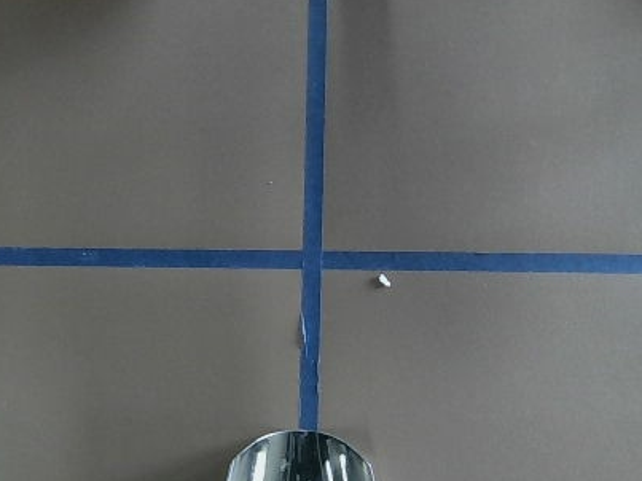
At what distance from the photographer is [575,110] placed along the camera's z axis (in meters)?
0.40

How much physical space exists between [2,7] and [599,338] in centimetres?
36.8

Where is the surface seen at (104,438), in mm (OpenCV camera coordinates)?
(-115, 105, 379)

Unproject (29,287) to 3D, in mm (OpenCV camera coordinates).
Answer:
(-158, 25, 391)

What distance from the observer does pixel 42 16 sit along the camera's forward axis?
0.41 m

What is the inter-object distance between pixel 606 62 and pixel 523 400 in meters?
0.18

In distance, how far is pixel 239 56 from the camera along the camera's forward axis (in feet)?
1.33

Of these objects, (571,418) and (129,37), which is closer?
(571,418)

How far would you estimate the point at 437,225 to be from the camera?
15.40 inches

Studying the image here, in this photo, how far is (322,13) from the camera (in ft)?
1.34

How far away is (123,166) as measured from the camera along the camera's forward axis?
15.70 inches

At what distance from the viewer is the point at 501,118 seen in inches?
15.66

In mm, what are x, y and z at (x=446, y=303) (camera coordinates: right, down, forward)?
(65, 33, 386)

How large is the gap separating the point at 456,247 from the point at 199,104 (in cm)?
15.7

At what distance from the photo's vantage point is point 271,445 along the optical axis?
1.210 ft

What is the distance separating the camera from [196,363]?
15.11 inches

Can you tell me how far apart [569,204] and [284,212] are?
0.15 metres

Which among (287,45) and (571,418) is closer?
(571,418)

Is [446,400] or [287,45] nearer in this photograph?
[446,400]

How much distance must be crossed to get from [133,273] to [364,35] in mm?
178

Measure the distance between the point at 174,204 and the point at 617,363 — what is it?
0.803ft
